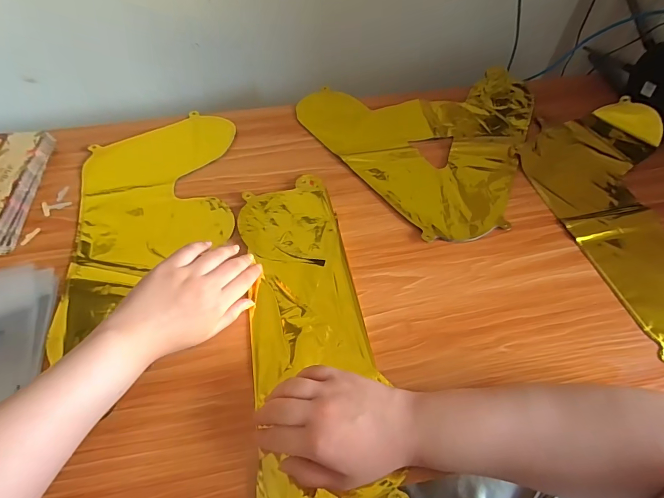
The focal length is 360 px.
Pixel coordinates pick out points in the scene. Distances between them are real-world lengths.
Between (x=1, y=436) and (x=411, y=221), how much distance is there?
428mm

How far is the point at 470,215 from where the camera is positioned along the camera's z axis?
0.474 meters

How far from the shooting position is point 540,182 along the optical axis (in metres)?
0.508

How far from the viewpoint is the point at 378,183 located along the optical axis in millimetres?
510

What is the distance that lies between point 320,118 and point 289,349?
1.229 feet

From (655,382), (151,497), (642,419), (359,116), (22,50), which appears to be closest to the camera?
(642,419)

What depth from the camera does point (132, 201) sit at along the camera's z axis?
50.3 cm

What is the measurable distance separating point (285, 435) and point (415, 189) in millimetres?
343

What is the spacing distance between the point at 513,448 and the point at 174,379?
31.9 cm

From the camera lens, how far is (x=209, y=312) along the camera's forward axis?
0.371 metres

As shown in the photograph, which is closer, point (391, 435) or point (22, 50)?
point (391, 435)

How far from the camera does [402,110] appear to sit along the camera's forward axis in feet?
1.921

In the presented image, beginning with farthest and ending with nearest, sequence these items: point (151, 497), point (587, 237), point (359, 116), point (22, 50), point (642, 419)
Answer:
point (22, 50)
point (359, 116)
point (587, 237)
point (151, 497)
point (642, 419)

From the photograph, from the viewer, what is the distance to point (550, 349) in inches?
14.88

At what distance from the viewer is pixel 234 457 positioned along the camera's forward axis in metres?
0.338

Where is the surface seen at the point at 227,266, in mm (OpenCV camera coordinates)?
(-112, 19, 396)

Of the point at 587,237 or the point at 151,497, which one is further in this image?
the point at 587,237

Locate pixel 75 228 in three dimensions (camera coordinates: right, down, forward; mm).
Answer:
(-334, -28, 491)

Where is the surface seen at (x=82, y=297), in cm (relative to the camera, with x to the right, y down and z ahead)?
(-28.2, 5.4, 42.6)

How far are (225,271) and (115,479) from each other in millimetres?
205

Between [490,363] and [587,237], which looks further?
[587,237]

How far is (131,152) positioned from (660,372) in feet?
2.367

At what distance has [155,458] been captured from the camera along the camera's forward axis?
0.341 meters
